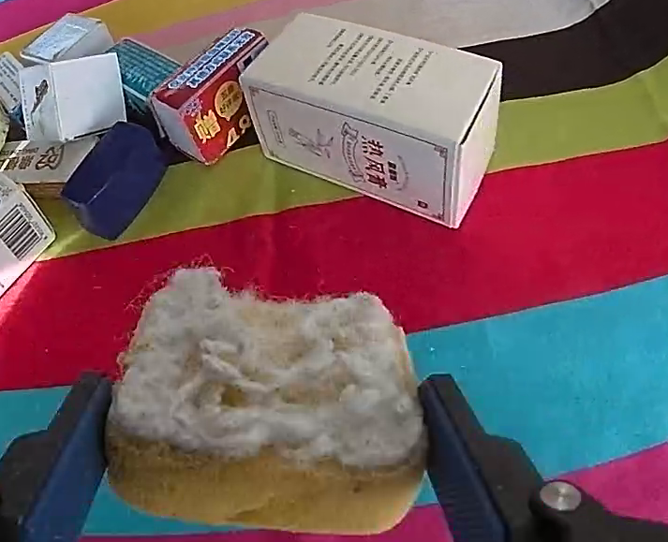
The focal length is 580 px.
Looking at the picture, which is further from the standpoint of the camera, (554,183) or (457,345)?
(554,183)

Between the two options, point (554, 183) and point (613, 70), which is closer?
point (554, 183)

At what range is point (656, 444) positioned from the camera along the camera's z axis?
0.580 ft

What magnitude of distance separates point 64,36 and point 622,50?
1.048 ft

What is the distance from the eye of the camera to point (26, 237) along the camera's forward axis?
0.24 meters

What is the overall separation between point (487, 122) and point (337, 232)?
76 millimetres

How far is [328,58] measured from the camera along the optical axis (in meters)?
0.22

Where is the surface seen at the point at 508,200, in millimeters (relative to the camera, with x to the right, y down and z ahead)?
(75, -29, 237)

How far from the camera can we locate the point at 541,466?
0.18 metres

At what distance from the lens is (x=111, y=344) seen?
0.23m

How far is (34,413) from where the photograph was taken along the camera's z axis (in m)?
0.21

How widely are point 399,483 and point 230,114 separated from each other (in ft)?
0.65

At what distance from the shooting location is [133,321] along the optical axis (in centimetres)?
22.9

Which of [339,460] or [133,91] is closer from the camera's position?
[339,460]

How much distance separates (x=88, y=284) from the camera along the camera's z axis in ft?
0.79

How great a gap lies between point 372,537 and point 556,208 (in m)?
0.15

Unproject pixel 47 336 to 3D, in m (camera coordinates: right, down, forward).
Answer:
(-0.125, 0.031, 0.230)
